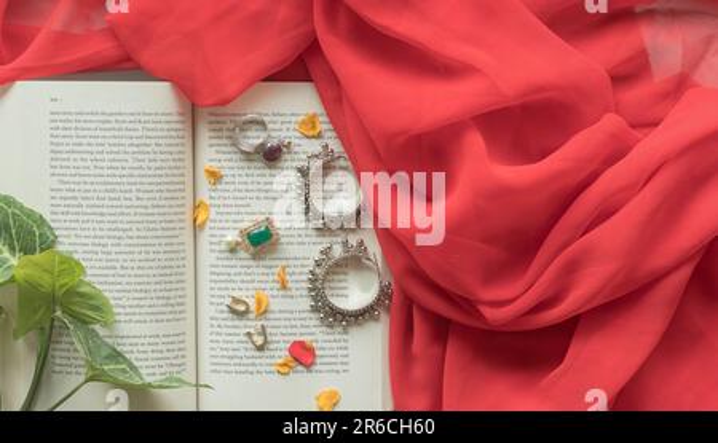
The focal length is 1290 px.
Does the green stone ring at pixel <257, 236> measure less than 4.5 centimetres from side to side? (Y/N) Y
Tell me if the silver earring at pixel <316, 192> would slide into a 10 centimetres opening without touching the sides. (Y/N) Y
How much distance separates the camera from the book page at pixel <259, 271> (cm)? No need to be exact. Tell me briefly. 88 centimetres, roughly.
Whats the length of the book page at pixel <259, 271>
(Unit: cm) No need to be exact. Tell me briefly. Best guess, 22 centimetres.
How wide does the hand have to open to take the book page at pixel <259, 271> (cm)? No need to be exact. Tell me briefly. Looks like 12 centimetres.
